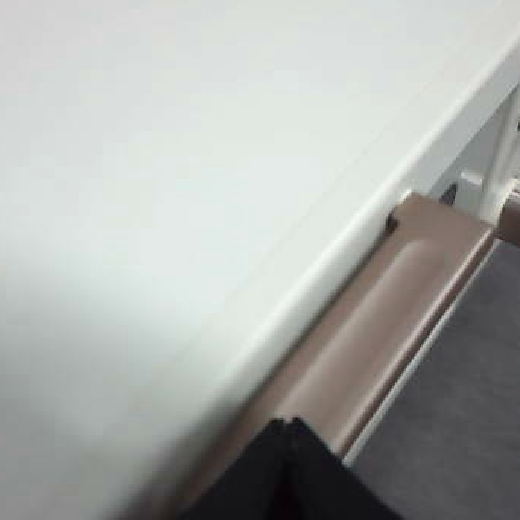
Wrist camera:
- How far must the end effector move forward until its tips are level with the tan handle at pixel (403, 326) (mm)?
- 60 mm
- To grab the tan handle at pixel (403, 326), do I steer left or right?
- Right
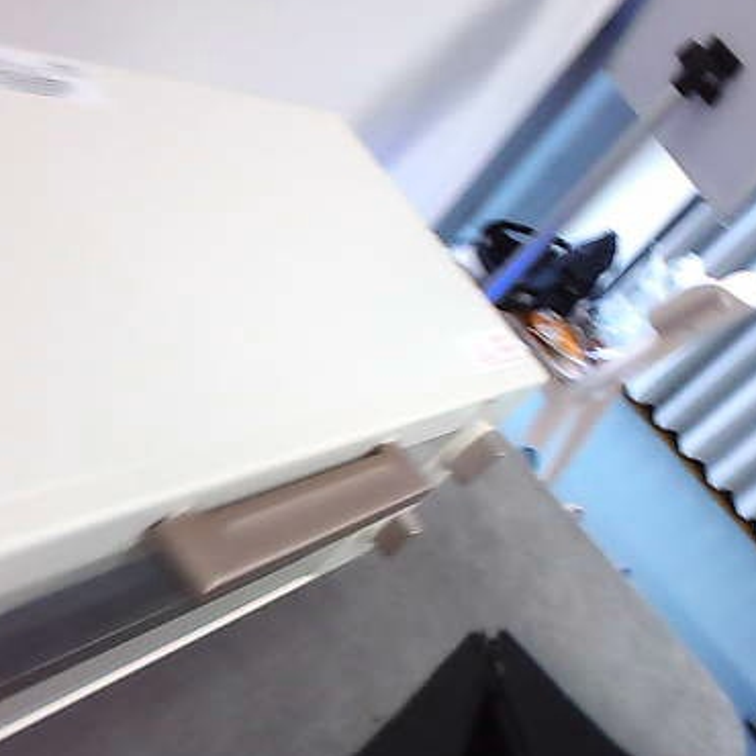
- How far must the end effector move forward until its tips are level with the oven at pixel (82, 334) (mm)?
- 178 mm
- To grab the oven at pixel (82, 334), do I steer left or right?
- Left
